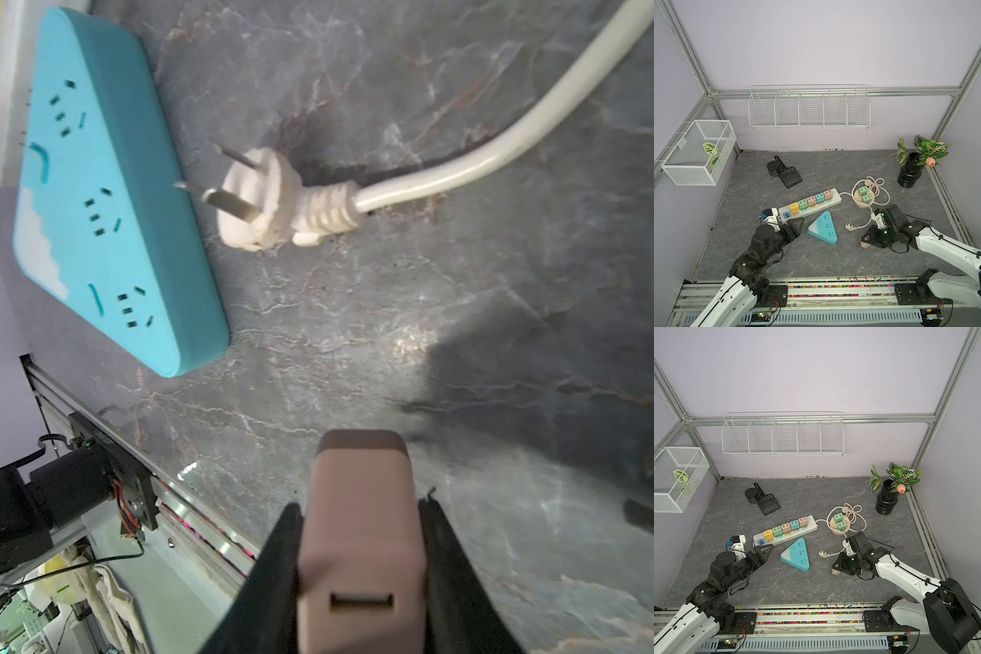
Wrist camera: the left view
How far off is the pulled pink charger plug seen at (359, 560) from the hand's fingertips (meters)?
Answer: 0.03 meters
